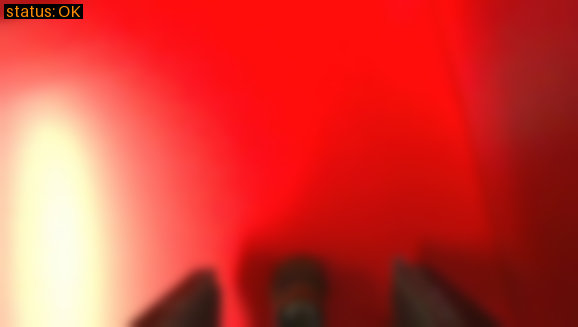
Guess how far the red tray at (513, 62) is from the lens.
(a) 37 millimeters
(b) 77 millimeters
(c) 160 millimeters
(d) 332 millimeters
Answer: (b)
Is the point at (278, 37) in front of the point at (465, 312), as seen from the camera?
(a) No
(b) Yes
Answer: (a)
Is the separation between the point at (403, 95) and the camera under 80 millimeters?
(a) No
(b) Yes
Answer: (a)
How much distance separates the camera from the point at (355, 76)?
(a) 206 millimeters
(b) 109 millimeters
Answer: (b)
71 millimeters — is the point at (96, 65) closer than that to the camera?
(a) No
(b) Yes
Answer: (a)
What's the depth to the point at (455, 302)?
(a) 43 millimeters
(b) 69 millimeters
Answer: (b)
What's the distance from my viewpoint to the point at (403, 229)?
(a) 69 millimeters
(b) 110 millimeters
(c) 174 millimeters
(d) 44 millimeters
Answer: (b)
